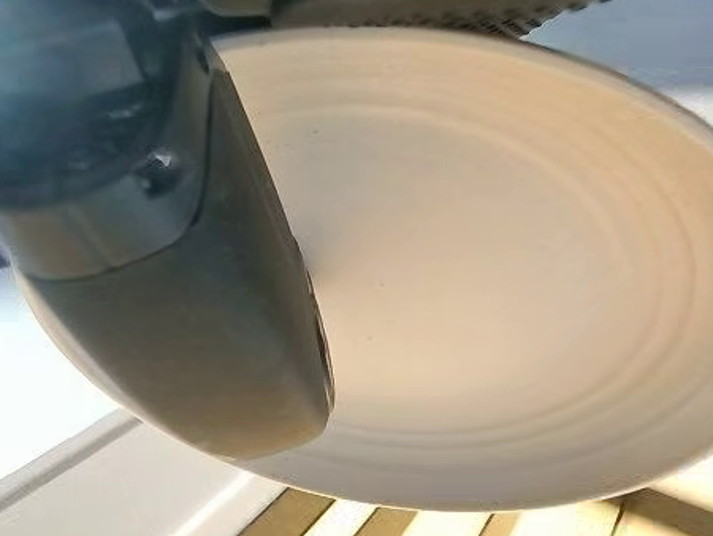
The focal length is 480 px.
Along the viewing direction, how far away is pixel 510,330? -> ~13.0 centimeters
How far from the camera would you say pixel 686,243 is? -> ~9.6 centimeters
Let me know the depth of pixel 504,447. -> ~16.1 centimeters
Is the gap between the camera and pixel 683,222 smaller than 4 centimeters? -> no
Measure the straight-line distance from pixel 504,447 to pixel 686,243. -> ~9.2 centimeters
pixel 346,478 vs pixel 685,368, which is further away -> pixel 346,478
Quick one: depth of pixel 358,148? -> ~10.3 centimeters
